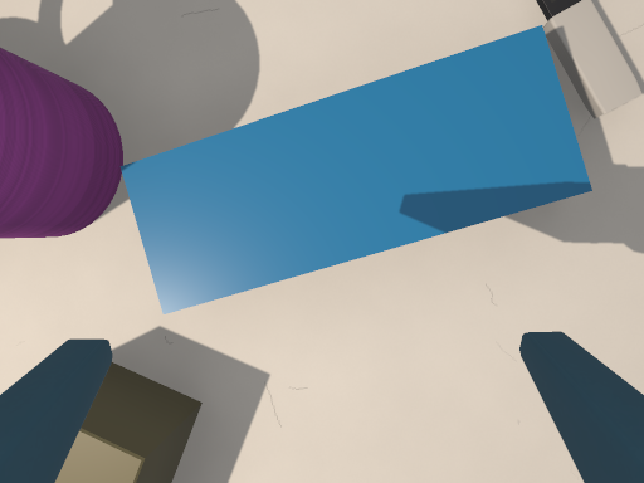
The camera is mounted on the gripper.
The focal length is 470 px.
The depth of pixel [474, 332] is 19.2 cm.
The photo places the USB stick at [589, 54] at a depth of 17.5 cm.
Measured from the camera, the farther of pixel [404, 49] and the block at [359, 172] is pixel [404, 49].
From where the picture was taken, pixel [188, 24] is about 20.4 cm away.
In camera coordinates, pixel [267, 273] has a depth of 17.1 cm.
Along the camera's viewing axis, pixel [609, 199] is 18.4 cm out.
